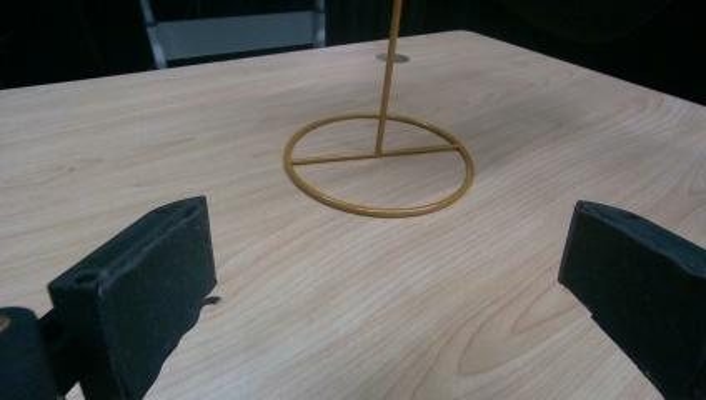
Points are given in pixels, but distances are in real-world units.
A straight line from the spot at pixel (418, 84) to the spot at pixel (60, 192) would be 0.39 m long.
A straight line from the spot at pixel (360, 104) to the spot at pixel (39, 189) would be 0.29 m long.
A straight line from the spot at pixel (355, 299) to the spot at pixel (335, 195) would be 0.09 m long.
